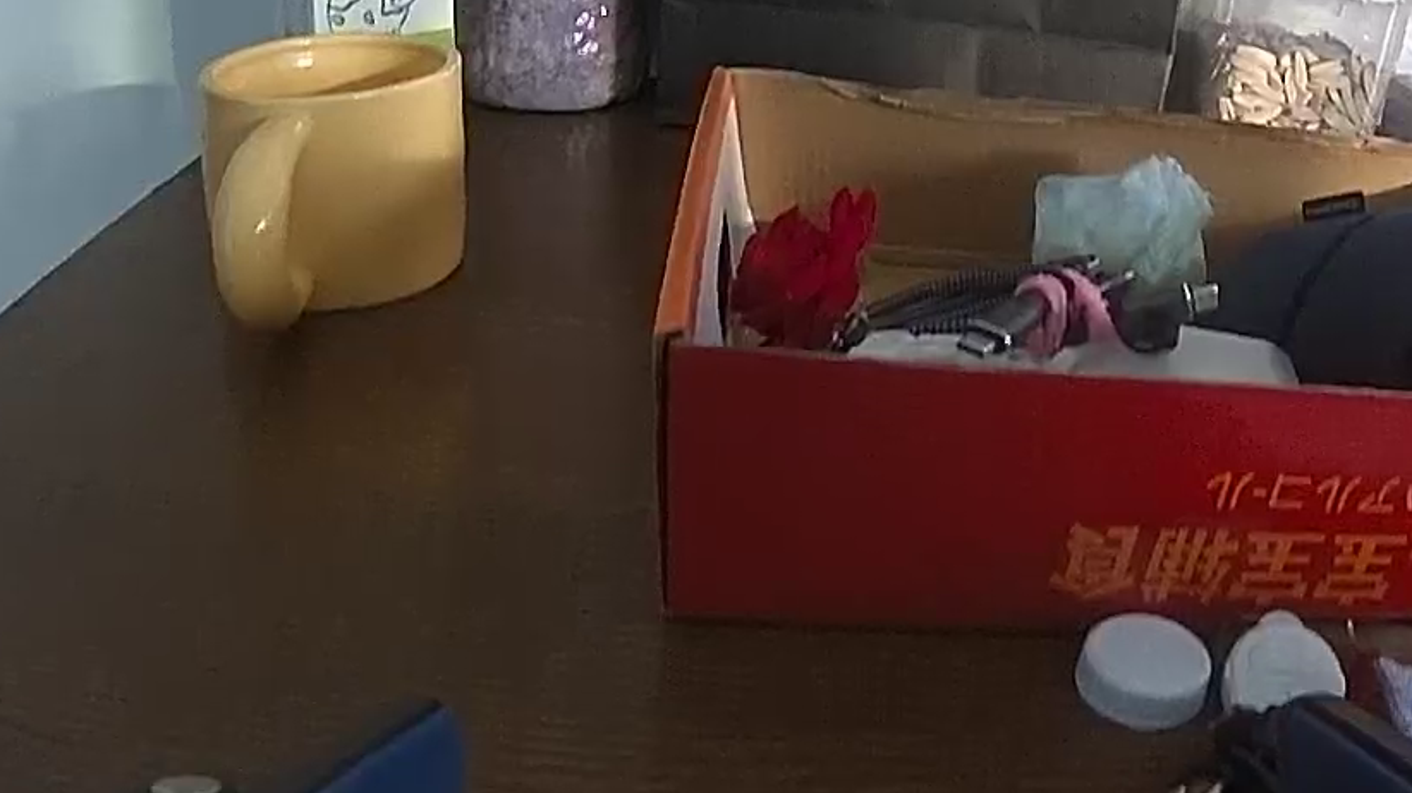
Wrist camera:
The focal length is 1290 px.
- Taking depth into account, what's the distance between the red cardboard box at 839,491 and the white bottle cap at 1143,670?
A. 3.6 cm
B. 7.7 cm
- B
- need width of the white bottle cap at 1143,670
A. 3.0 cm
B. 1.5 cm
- A
